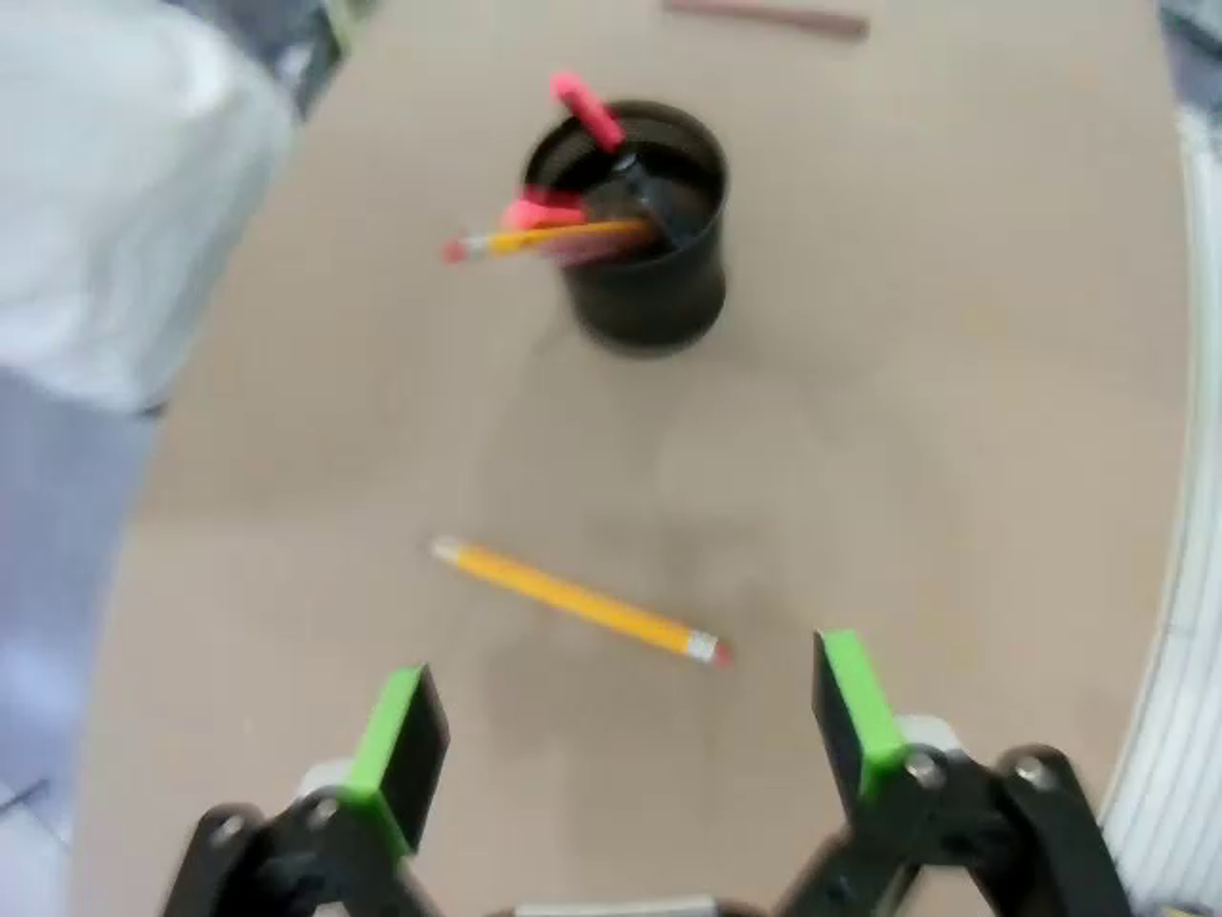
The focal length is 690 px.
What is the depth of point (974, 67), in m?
0.359
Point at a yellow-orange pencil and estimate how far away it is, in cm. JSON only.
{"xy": [472, 558], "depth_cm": 33.6}
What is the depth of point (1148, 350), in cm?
30.9
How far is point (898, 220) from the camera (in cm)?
34.4
